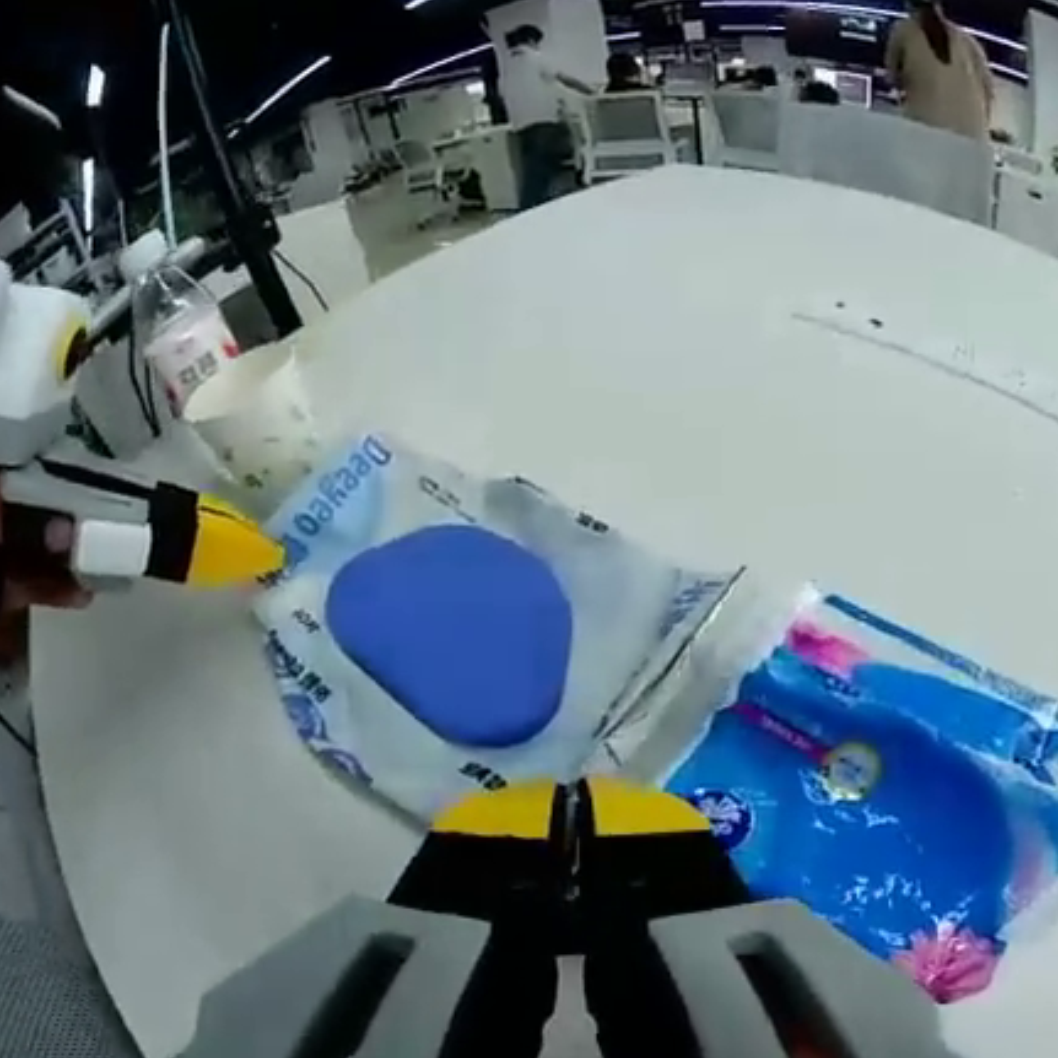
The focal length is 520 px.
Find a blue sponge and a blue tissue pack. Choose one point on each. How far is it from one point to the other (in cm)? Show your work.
Blue sponge: pixel (452, 617), depth ≈ 18.8 cm
Blue tissue pack: pixel (889, 784), depth ≈ 11.6 cm
Difference in the image plane ≈ 14.2 cm
Depth difference = 18.8 - 11.6 = 7.2 cm
Total distance = sqrt(difference in the image plane^2 + depth difference^2) = sqrt(14.2^2 + 7.2^2) = 15.9 cm
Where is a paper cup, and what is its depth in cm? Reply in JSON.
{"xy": [251, 416], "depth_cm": 20.9}
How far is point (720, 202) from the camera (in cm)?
55.3
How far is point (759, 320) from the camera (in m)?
0.32
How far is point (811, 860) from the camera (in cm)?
11.5
